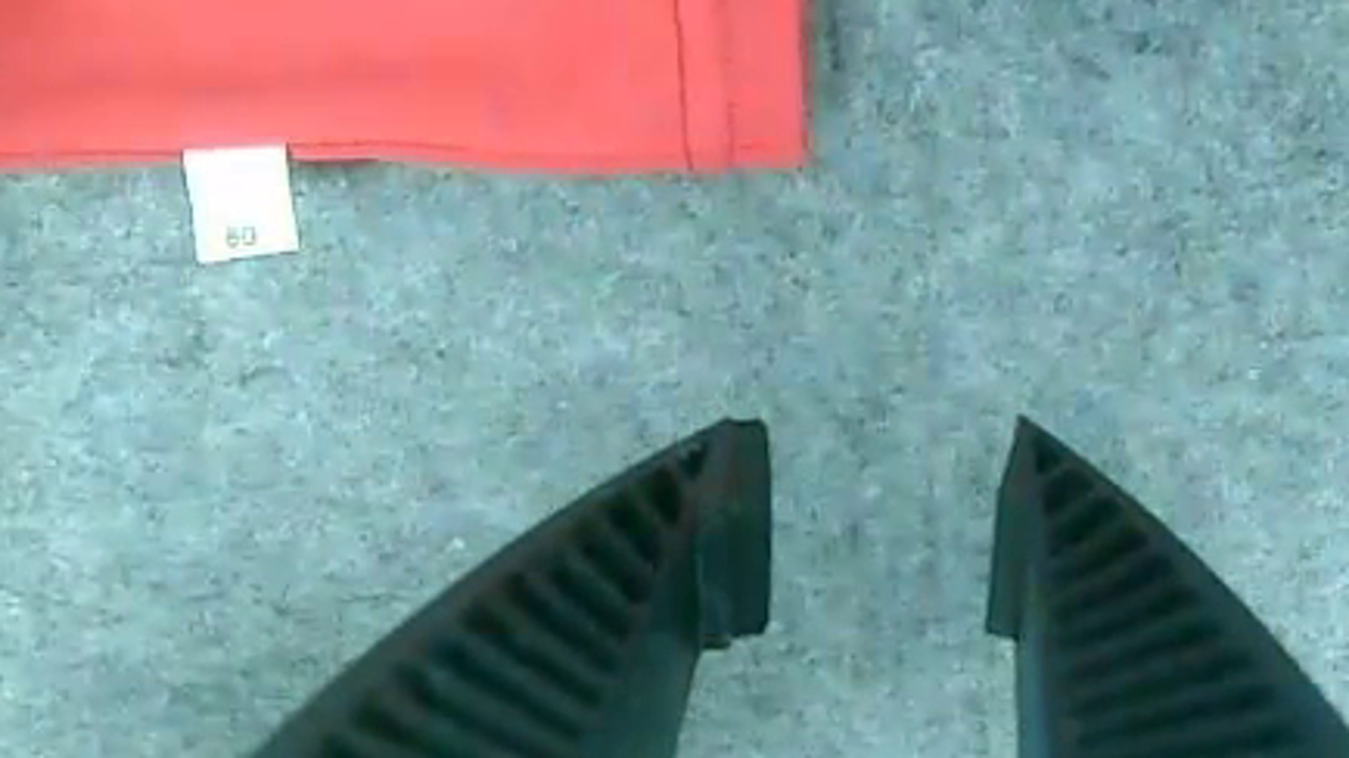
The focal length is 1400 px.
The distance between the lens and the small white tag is 9 in.
